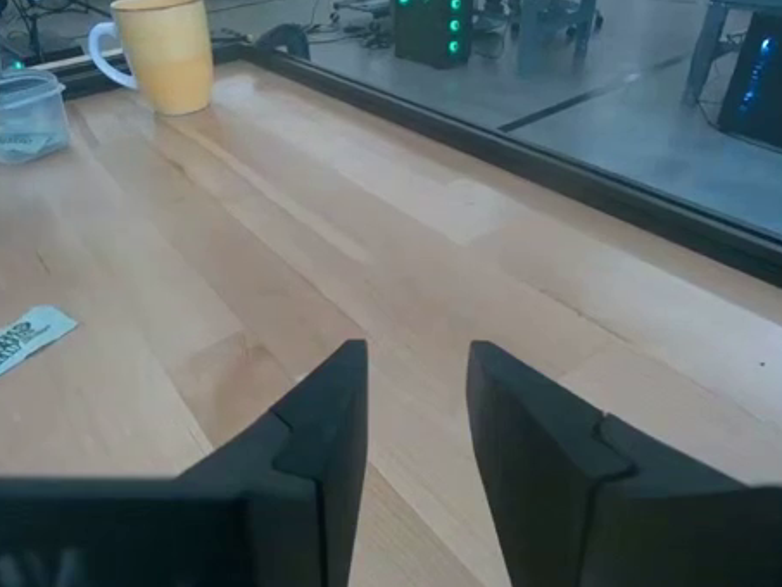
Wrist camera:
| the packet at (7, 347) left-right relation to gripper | left |
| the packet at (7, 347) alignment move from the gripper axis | left: 0.205 m; down: 0.084 m |
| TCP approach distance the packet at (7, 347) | 0.173 m |
